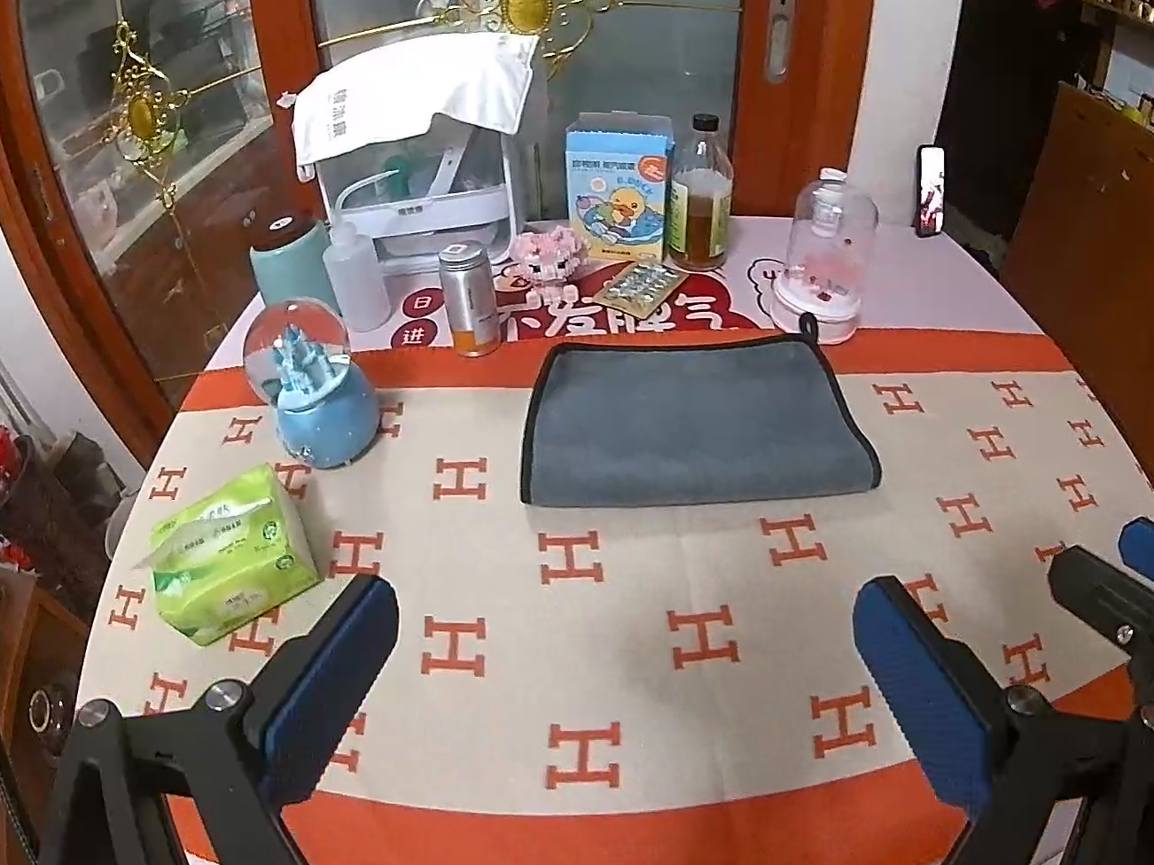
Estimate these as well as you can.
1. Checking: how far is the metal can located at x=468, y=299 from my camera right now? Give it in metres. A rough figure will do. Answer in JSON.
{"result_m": 0.51}
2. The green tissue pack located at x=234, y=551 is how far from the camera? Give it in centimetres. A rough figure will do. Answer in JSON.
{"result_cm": 32}
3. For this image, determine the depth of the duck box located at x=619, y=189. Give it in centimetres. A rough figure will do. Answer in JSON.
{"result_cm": 61}
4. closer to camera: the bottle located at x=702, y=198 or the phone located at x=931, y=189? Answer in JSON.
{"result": "bottle"}
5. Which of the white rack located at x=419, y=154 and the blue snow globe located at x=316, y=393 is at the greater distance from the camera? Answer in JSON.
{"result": "white rack"}
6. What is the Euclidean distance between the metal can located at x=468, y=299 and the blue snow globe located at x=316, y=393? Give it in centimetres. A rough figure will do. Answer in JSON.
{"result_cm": 17}
